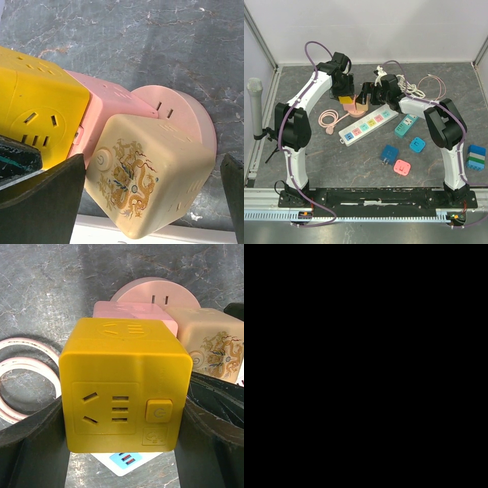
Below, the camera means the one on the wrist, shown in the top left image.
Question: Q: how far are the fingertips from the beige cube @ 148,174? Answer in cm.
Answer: 2.9 cm

